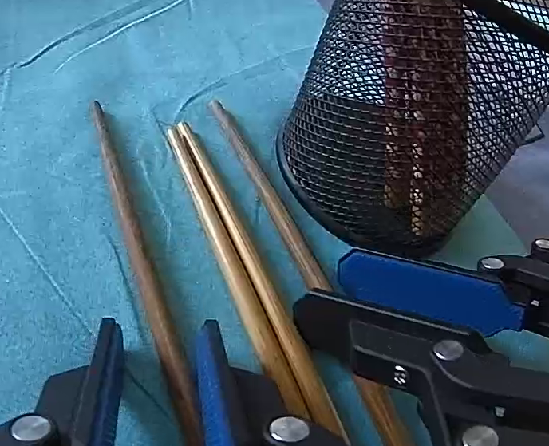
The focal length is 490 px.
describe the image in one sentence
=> Black gripper fingers with blue pads reach over several thin sticks that look like chopsticks, lying on a teal cloth next to a black mesh container.
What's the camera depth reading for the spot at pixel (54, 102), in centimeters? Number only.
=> 16.3
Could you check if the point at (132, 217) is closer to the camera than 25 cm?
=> Yes.
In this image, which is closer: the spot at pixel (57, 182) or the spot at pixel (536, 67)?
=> spot at pixel (536, 67)
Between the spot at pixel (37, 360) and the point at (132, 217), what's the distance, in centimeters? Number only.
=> 5.3
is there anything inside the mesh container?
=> Yes, there are reddish-brown patterned sticks in it.
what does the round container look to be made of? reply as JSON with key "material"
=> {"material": "metal mesh"}
